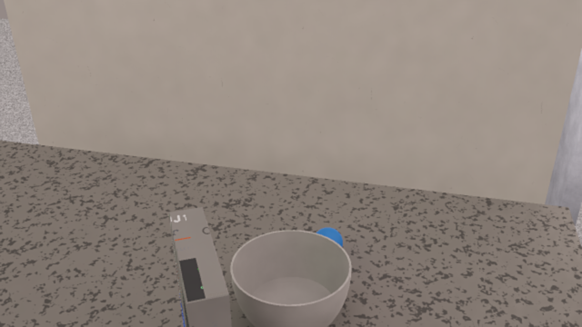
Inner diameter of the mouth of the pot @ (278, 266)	13.1 cm
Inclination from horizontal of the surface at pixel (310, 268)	68°
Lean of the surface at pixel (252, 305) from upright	4°
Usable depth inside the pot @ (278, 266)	6.0 cm
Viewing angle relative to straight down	62°
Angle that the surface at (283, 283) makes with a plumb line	90°
